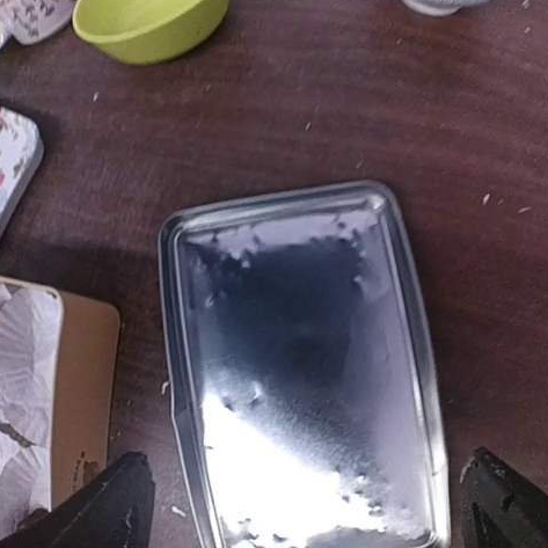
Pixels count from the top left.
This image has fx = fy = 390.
Question: quick check: the floral tray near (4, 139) left or right of the tool tip
Use a full sentence.
Answer: To line up with the floral tray, the gripper must shift left.

Question: quick check: the green bowl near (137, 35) left or right of the tool tip
Use a full sentence.
Answer: To line up with the green bowl, the gripper must shift left.

Question: quick check: the mug near (27, 15) left or right of the tool tip
Use a full sentence.
Answer: To line up with the mug near (27, 15), the gripper must shift left.

